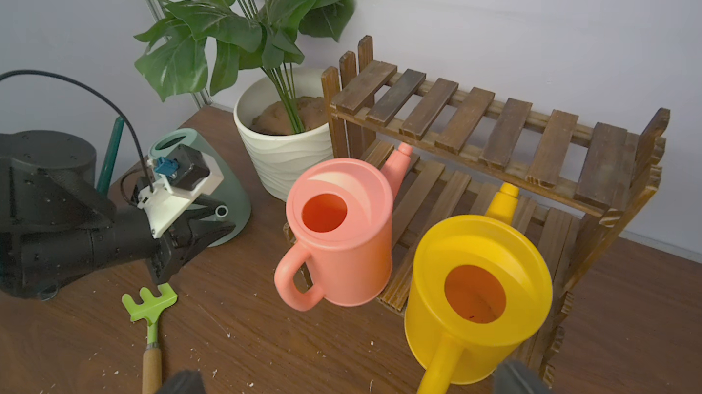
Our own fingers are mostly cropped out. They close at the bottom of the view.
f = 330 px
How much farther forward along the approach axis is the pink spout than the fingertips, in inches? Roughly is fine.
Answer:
10 in
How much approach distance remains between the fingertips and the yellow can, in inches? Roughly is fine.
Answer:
4 in
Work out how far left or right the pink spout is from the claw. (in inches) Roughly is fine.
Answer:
right 2 in
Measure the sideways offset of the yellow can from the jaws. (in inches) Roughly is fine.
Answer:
right 3 in
